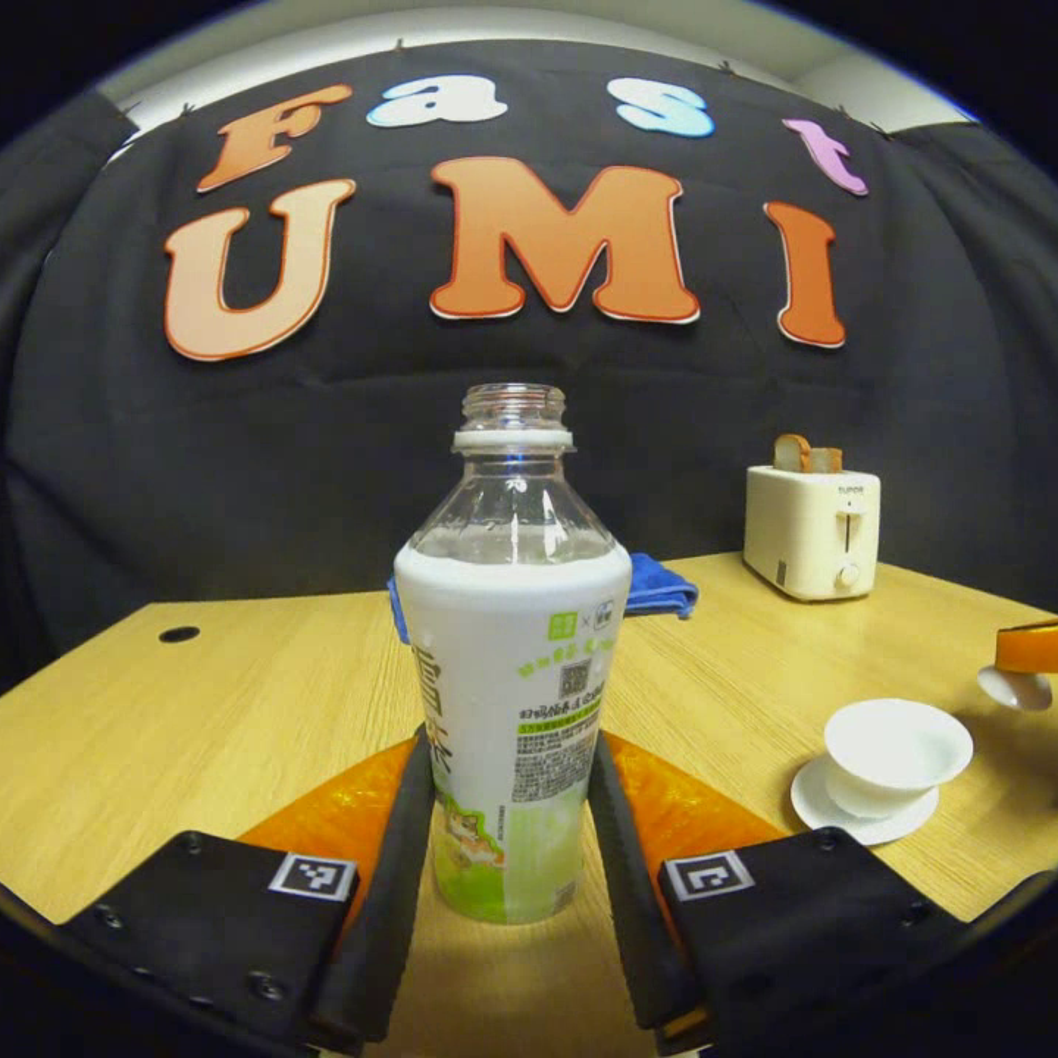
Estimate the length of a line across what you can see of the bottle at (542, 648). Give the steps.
True size ≈ 4.4 cm
Endpoints: (418, 664), (614, 639)
Size in the image = √((614 - 418)² + (664 - 639)²) = 198 px
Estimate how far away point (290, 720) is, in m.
0.281
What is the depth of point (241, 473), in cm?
50.6
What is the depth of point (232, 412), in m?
0.486
